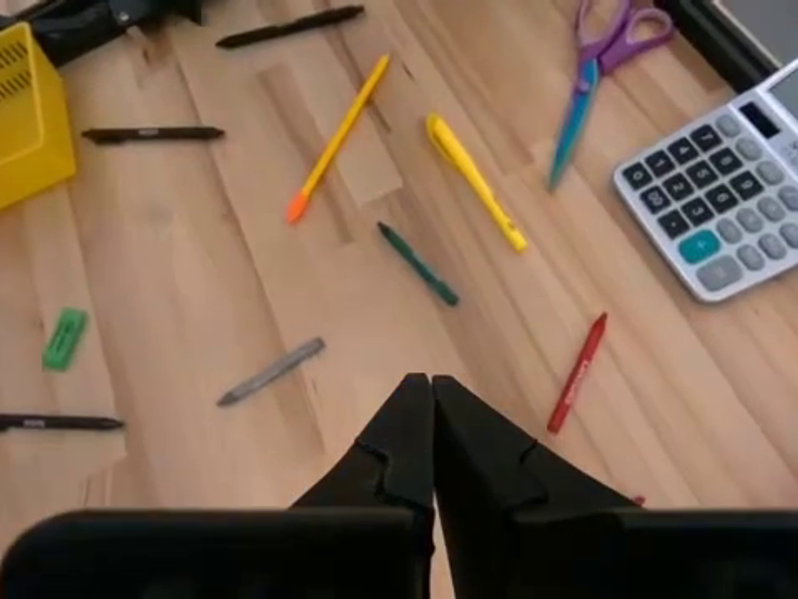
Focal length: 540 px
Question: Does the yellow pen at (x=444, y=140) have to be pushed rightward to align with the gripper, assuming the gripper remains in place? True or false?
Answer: False.

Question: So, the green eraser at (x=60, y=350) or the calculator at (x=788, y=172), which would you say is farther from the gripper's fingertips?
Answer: The green eraser.

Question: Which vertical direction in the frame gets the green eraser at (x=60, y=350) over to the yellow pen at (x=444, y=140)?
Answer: Up.

